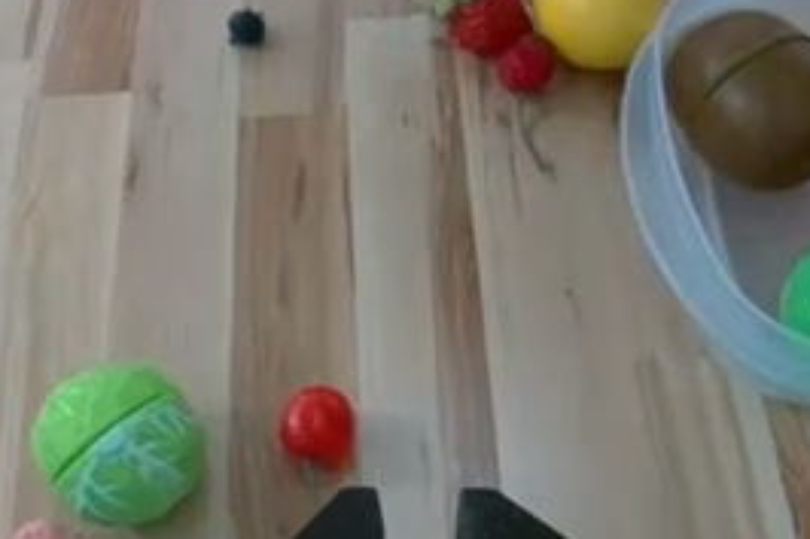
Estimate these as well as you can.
With image rows numbered from the top starting at zero, is the row number of the small red tomato at (318, 424) larger than that of the single dark berry at (245, 28)?
Answer: yes
Reading the image line by line, starting at the top like a page of text, which of the small red tomato at (318, 424) or the single dark berry at (245, 28) comes earlier?
Answer: the single dark berry
Does the single dark berry at (245, 28) fall inside the right half of the frame?
Answer: no
